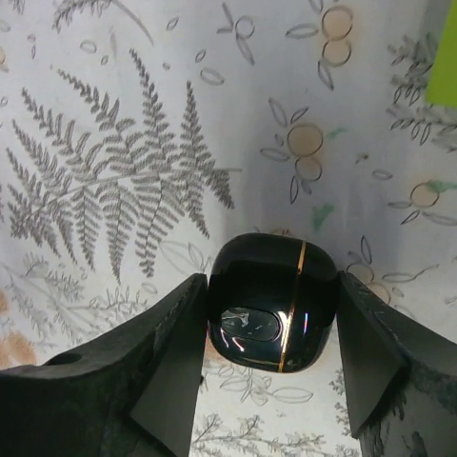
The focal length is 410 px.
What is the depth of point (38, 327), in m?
0.260
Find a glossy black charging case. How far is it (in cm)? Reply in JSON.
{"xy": [271, 300], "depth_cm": 13.0}
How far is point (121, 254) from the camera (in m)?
0.201
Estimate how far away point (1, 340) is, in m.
0.290
